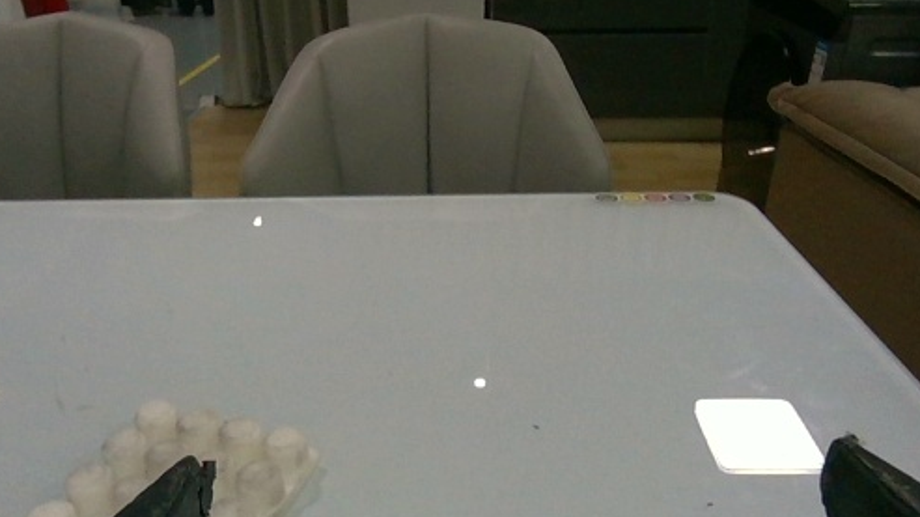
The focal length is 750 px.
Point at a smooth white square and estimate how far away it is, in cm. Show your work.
Position in the image: (752, 433)
Edge pixels: (704, 436), (810, 436)
Apparent size = 810 − 704 = 106 px
Real size ≈ 7.3 cm
Distance from the camera = focal length × real size / apparent size = 750 × 7.3 / 106 = 51.7 cm
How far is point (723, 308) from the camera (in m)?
0.655
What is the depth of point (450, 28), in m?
1.013
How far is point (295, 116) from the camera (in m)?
0.960
